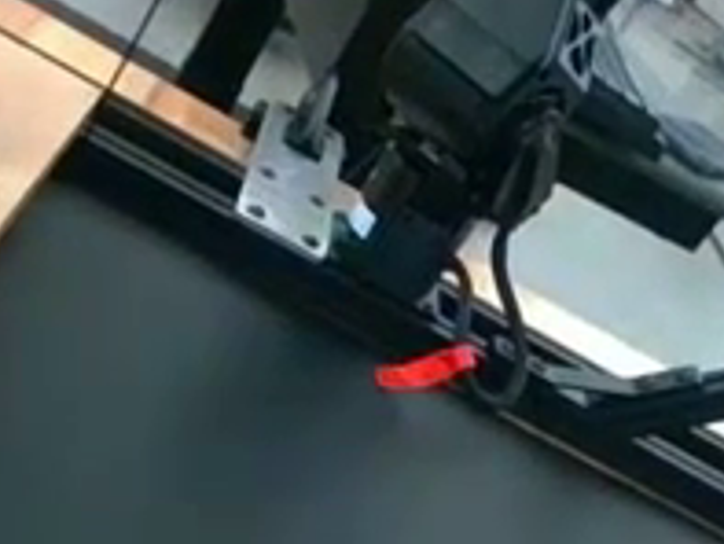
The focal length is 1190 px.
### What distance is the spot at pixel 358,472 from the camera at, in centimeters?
Roughly 48.6 centimeters from the viewpoint.

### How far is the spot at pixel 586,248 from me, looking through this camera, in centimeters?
That's 359.5 centimeters.

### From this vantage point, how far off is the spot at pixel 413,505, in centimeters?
It's roughly 49.0 centimeters from the lens.

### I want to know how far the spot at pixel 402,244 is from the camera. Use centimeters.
Roughly 59.3 centimeters from the viewpoint.

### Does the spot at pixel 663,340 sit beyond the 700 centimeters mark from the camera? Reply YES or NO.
NO

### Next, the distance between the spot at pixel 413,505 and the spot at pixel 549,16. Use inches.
They're about 8.8 inches apart.

